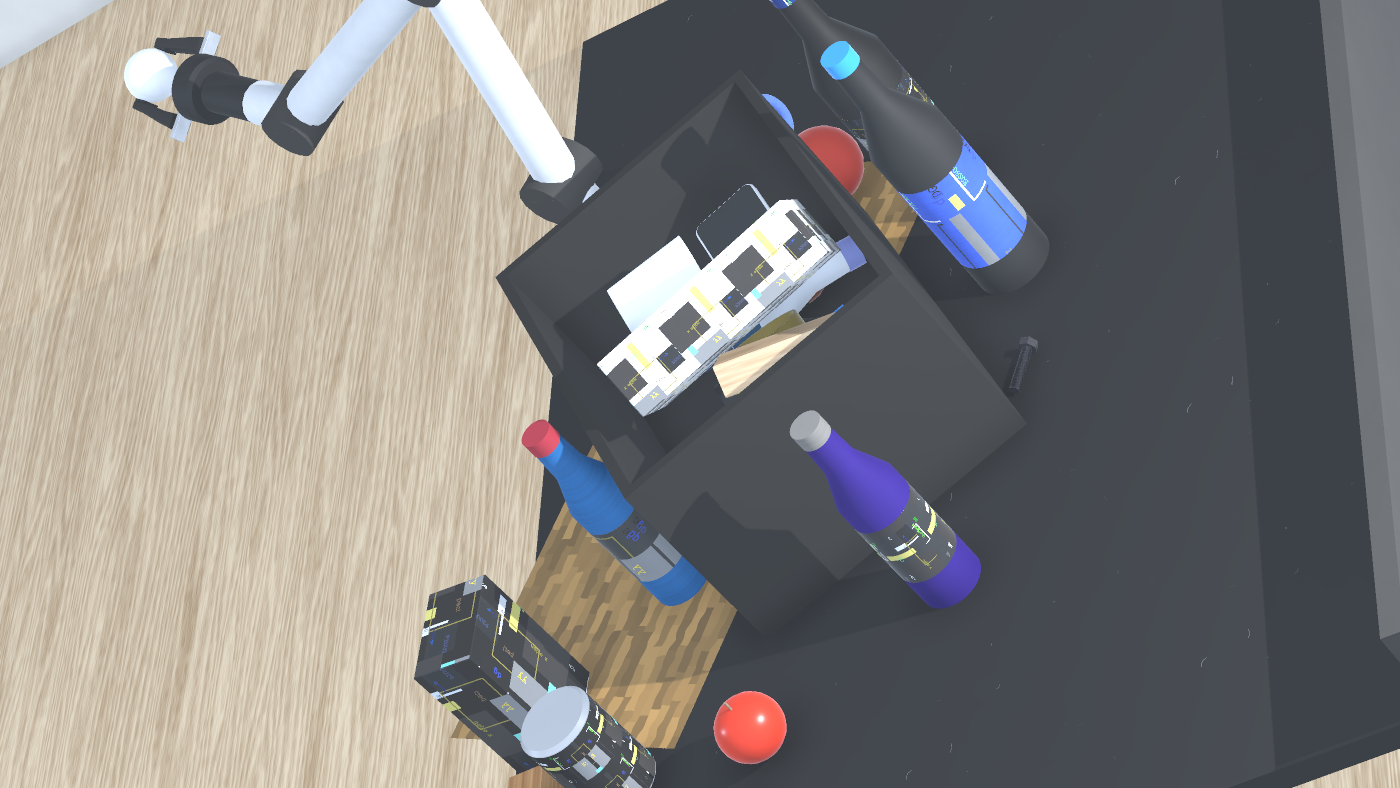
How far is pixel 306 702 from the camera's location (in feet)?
18.409

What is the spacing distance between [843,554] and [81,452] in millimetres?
2942

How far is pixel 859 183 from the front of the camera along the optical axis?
394.8 centimetres

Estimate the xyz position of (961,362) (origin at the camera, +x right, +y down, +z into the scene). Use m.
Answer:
(0.227, -0.027, 3.552)

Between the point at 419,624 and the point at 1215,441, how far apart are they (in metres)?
2.283

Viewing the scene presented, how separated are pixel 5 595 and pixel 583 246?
261.3 cm

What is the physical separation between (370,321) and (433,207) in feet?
0.702

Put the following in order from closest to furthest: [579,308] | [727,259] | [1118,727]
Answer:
[1118,727] → [727,259] → [579,308]

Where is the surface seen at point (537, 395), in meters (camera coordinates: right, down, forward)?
(-0.227, 0.002, 5.730)

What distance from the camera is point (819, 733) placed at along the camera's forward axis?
352.2 centimetres

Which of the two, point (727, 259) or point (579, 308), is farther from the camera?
point (579, 308)

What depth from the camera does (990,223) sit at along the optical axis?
12.076 ft

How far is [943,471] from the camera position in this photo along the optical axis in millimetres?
3606

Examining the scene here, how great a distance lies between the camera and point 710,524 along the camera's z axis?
3553 millimetres

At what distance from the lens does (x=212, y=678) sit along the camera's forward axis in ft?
18.951

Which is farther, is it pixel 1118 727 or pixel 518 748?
pixel 518 748

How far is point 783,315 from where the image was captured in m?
3.727

